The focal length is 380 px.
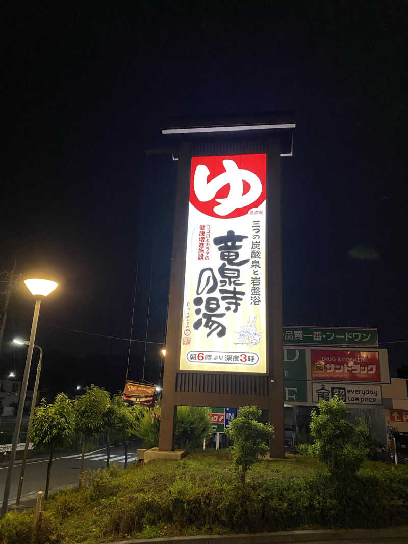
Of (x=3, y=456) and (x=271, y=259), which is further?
(x=3, y=456)

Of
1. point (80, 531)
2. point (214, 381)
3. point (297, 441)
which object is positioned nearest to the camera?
point (80, 531)

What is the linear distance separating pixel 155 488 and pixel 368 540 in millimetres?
5268

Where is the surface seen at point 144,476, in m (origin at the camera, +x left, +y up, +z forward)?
(1.82, -6.28, 11.69)

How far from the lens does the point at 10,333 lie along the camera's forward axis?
155 feet

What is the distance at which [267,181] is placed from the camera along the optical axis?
19.4 m

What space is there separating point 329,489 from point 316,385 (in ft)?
68.7

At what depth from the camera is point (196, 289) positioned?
18.0m

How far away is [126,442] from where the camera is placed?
74.5 feet

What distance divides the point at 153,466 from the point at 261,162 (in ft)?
48.8

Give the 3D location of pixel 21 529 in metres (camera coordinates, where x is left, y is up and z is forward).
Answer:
(3.88, -5.49, 8.10)

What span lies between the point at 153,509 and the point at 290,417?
32655 mm

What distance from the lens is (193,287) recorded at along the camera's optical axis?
18062mm

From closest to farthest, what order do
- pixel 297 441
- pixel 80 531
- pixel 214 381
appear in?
pixel 80 531 < pixel 214 381 < pixel 297 441

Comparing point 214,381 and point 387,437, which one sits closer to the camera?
point 214,381

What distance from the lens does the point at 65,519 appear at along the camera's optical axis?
393 inches

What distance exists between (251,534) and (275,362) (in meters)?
8.67

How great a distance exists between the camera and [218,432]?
22.9 meters

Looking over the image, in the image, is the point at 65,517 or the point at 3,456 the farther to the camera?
the point at 3,456

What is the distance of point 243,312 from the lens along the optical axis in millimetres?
17328

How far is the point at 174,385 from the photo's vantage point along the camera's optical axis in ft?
55.0

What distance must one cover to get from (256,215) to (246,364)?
7.19 m

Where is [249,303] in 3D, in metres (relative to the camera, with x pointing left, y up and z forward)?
(-2.06, -1.42, 17.39)
